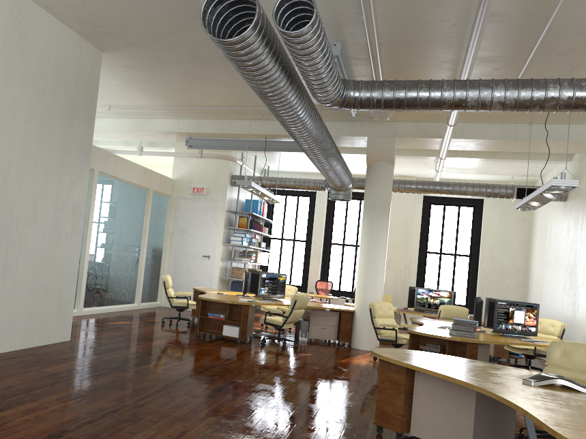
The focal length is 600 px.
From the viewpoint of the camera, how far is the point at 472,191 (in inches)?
580

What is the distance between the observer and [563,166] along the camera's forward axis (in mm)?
15006

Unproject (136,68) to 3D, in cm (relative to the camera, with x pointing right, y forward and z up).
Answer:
(-253, 966, 249)

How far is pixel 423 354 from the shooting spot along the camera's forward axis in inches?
252

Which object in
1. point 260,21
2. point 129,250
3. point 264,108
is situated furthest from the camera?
point 129,250

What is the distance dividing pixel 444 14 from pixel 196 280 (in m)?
10.5

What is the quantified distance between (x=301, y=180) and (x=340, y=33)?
8.32 metres

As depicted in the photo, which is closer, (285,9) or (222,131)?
(285,9)

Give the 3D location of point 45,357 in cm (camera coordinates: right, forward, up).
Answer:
(-305, 710, -173)

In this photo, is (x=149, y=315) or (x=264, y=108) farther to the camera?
(x=149, y=315)

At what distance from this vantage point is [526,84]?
7029 millimetres

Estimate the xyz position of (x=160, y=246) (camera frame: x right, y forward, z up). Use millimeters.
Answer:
(-3523, 15991, -728)

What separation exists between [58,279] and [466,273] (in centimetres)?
2086

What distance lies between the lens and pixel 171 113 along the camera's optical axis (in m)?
12.7

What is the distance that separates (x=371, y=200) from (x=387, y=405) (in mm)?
7059

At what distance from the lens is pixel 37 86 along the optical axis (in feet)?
24.0

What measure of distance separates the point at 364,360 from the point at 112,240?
599 centimetres

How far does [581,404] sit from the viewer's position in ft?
15.2

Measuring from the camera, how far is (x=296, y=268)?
83.8 feet

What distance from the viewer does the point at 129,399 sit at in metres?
5.73

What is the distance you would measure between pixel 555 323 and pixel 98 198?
885 cm

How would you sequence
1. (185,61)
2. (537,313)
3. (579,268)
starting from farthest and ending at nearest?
(579,268), (537,313), (185,61)

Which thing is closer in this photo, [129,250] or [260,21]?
[260,21]
